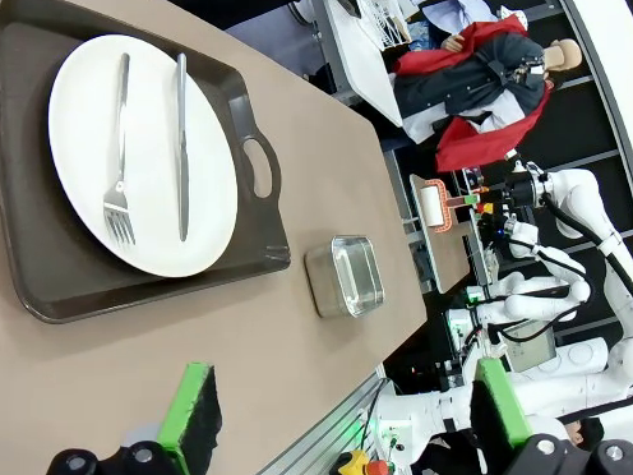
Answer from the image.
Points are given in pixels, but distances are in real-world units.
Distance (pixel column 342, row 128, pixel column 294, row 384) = 65.3 centimetres
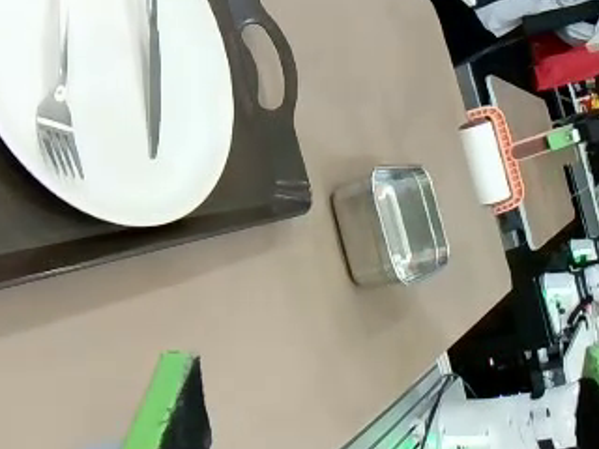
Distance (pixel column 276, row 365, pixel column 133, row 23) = 29.1 centimetres
